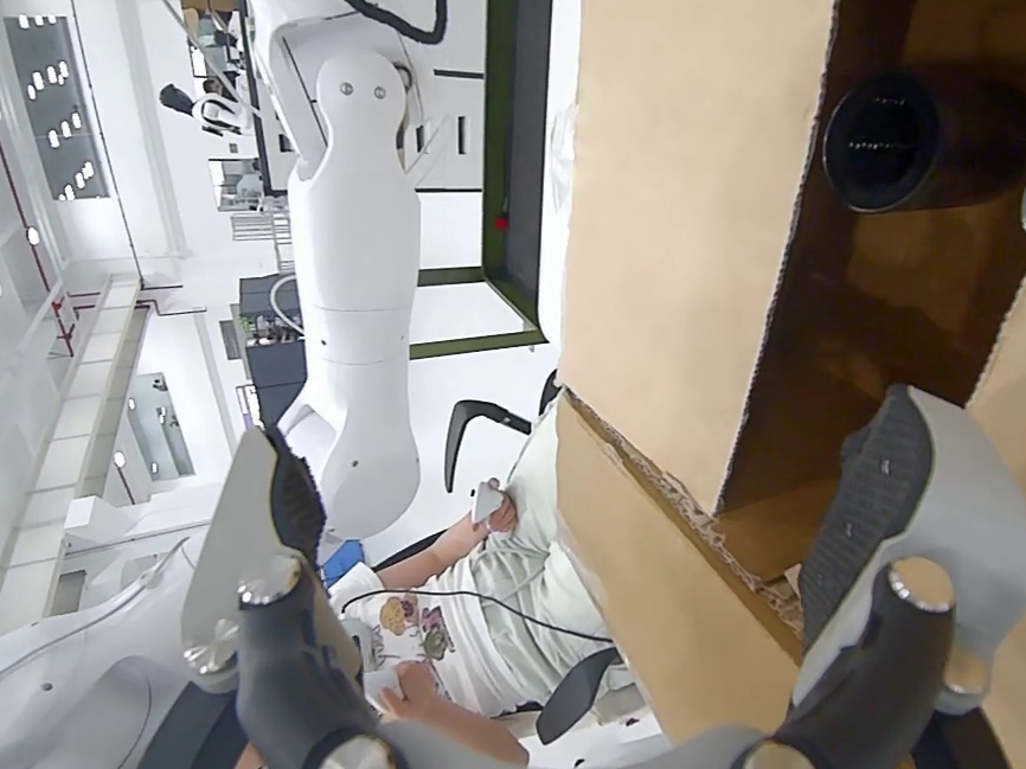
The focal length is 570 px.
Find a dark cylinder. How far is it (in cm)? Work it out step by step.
Position in the image: (924, 142)
Opposite edges: (925, 68), (935, 208)
Span in pixels = sqrt((935 - 925)^2 + (208 - 68)^2) = 140 px
True span: about 4.9 cm
Distance = focal length * true span / span in pixels = 570 * 4.9 / 140 = 19.9 cm
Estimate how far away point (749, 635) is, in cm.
19.6
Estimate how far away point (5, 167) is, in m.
5.180
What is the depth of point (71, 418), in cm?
531.7
